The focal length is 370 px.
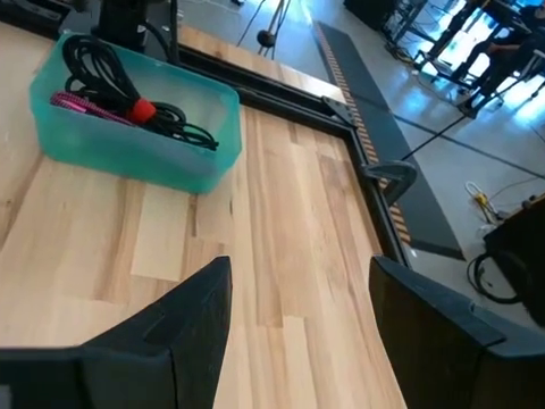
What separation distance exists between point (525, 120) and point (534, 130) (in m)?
0.21

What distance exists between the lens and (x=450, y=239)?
229.9cm

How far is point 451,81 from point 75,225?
16.131 feet

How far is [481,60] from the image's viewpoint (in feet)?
14.01

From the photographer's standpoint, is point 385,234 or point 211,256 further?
point 385,234

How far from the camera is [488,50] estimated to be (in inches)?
156.61

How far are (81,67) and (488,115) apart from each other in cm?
521.4

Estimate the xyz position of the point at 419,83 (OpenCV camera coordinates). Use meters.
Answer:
(1.676, -1.377, 4.172)

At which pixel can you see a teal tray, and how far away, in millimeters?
(139, 136), 326 millimeters

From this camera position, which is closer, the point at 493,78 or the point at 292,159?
the point at 292,159

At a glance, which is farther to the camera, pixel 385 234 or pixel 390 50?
pixel 390 50

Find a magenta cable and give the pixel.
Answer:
(82, 105)

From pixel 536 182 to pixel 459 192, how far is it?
1566mm

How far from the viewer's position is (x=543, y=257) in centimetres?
212.5

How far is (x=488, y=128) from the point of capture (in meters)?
4.20

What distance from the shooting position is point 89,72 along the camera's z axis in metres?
0.37

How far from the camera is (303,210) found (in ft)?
1.48

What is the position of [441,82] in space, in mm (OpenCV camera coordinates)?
(2069, -1496, 4487)

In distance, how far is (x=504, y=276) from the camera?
2.30 m
